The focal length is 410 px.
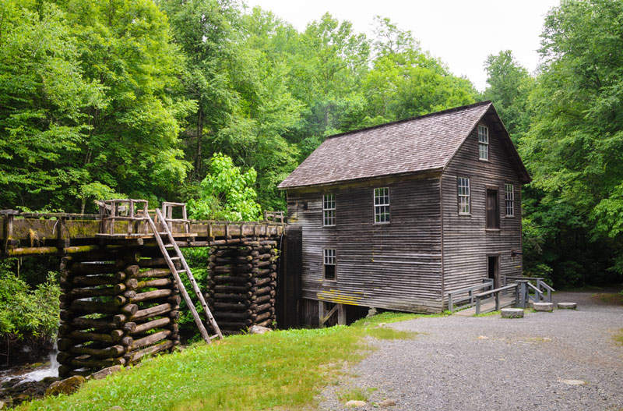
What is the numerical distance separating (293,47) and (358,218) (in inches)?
1228

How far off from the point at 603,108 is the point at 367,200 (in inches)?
468

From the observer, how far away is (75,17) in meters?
21.8

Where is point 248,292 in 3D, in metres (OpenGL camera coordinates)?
(-2.96, -4.08, -19.44)

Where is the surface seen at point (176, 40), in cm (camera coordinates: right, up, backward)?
(-951, 1157, -2897)

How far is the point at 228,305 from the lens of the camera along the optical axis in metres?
19.6

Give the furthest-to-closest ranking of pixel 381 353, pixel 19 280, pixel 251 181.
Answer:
1. pixel 251 181
2. pixel 19 280
3. pixel 381 353

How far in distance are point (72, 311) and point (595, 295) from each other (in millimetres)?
27357

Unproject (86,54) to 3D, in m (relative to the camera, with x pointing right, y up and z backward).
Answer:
(-11.65, 7.81, -21.27)

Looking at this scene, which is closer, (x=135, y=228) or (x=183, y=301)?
(x=135, y=228)

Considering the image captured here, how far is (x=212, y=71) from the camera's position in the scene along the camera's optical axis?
1137 inches

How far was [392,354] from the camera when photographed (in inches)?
397

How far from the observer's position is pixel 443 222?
17.5 metres

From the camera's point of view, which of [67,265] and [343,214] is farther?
[343,214]

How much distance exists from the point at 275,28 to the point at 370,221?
35344 millimetres

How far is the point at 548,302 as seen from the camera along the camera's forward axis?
715 inches

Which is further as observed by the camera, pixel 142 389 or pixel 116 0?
pixel 116 0

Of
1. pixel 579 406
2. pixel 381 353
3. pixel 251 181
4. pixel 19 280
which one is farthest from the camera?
pixel 251 181

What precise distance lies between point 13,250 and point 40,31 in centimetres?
1243

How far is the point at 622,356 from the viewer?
9508 mm

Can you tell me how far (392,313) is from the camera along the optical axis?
61.2 feet

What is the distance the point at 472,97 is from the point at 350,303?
2826 centimetres

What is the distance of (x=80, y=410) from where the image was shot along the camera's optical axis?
267 inches
